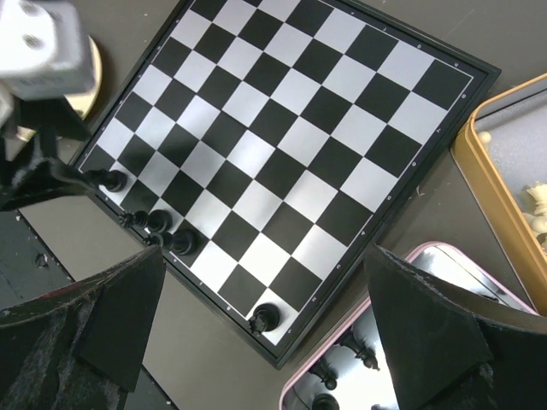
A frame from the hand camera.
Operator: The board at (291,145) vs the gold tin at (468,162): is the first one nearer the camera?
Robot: no
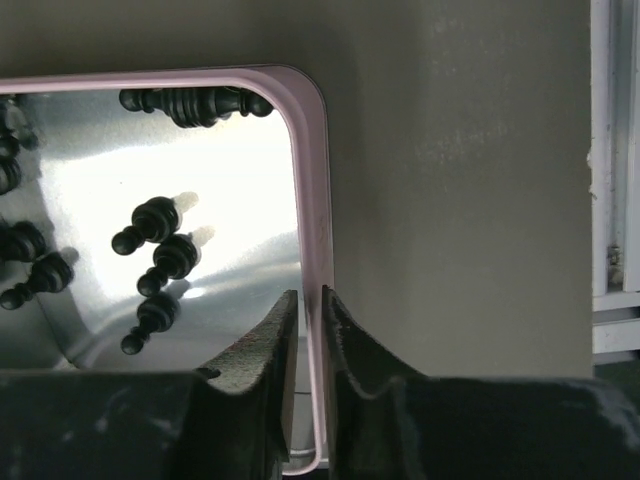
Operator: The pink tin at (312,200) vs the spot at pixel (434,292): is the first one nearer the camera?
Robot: yes
